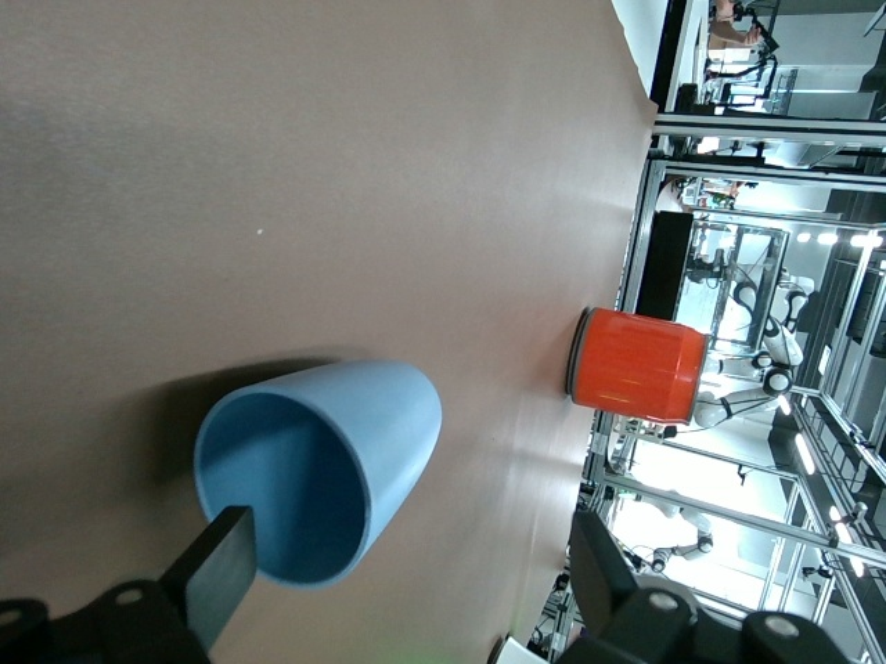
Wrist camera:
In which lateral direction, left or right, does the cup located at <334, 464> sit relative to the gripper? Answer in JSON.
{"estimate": "left"}
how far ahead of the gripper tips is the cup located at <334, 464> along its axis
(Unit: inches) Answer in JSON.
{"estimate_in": 3.4}
